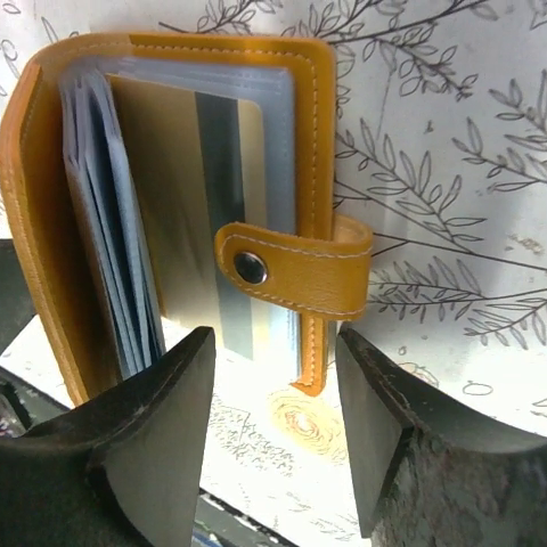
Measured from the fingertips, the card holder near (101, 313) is 51mm away.
